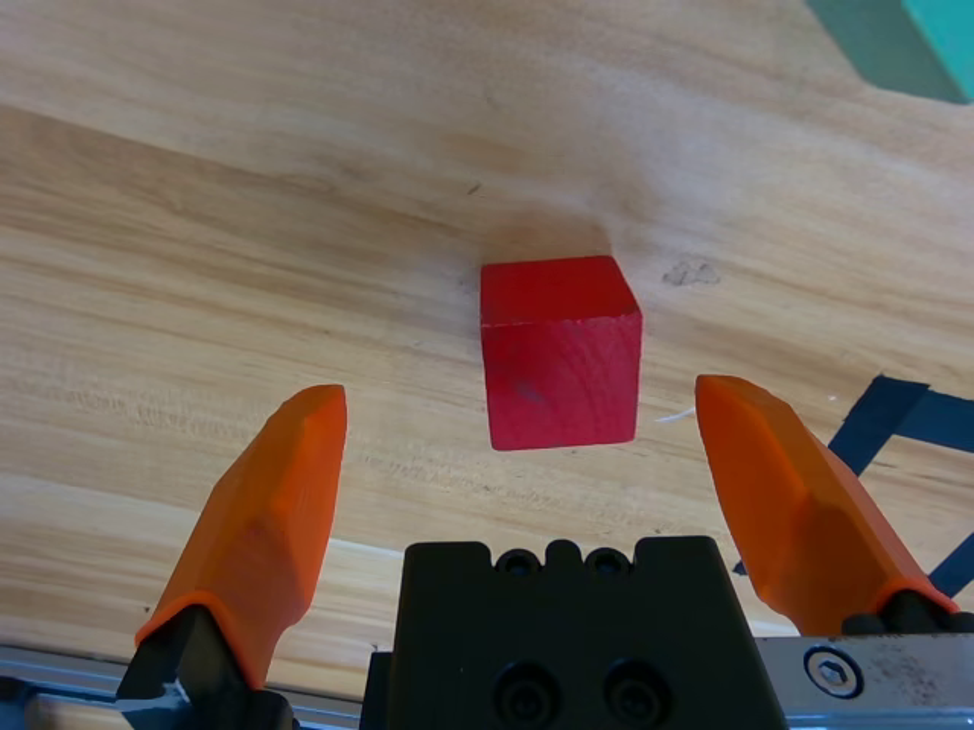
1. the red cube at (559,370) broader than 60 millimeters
no
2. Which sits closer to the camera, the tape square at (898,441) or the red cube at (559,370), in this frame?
red cube
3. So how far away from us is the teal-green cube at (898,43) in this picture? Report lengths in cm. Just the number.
12.5
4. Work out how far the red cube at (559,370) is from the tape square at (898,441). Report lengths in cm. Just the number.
14.8
